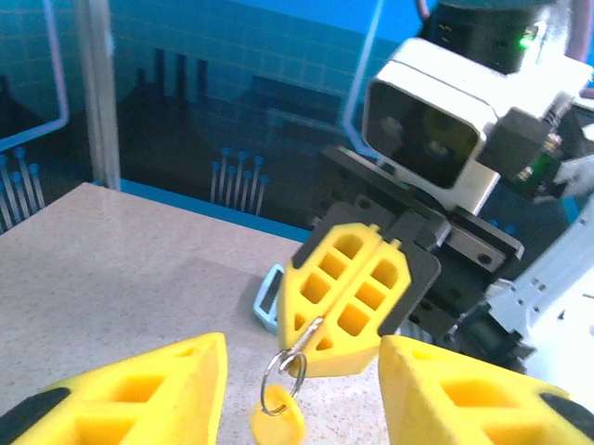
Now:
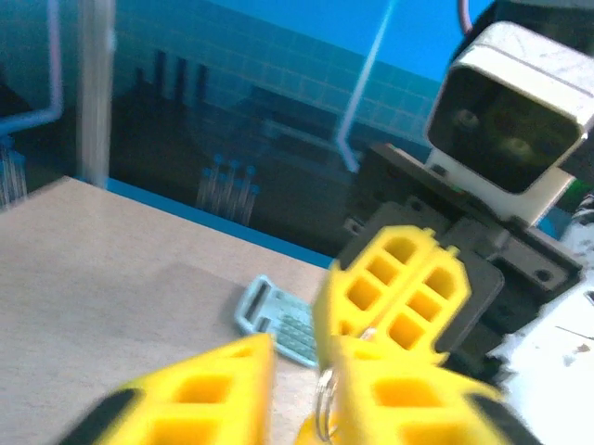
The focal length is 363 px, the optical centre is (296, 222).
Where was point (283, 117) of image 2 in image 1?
[286, 104]
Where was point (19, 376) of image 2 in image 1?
[52, 376]
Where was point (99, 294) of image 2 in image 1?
[120, 294]
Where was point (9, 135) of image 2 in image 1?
[20, 146]
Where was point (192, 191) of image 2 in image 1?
[204, 186]
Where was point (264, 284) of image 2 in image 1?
[278, 273]
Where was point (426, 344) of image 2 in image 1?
moved
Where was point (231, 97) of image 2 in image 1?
[233, 89]
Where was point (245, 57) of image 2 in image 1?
[243, 47]
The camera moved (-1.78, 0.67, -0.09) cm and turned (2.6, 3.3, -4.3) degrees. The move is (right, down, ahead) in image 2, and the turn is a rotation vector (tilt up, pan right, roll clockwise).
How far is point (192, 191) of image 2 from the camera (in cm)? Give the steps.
In image 1: (204, 186)
Lens distortion: small
Without the rotation = (204, 186) rotated by (-2.6, -3.3, 4.3) degrees = (184, 194)
Parallax in x = 184 − 192 = -8 px, too small to triangulate
Estimated depth ≈ 81.2 cm
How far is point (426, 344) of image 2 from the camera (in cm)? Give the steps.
In image 1: it moved, so can't triangulate
Estimated depth ≈ 12.3 cm
